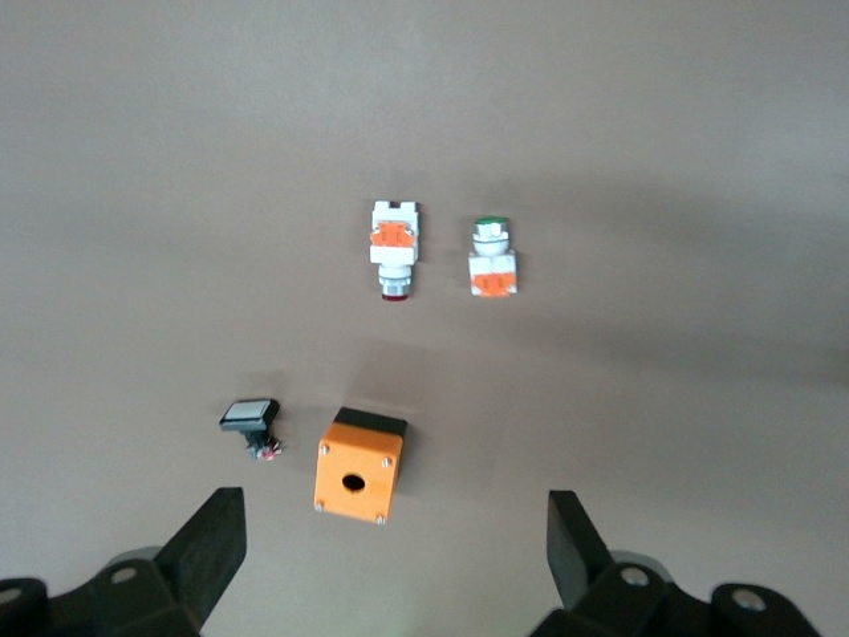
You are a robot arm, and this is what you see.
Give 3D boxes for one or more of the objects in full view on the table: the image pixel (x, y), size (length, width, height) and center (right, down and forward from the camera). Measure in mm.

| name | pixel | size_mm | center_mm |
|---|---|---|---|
| orange box | [358, 455] | [81, 73, 63] | [-59, 138, 498] |

